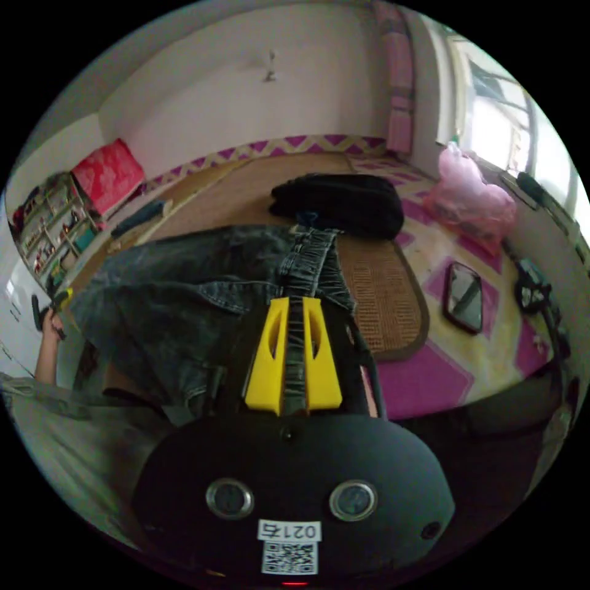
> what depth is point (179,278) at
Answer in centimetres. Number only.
39
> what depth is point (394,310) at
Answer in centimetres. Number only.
30
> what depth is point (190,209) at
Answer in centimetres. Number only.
72
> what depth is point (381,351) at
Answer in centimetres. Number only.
26
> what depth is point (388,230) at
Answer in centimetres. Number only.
39
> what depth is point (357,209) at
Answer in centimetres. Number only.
40
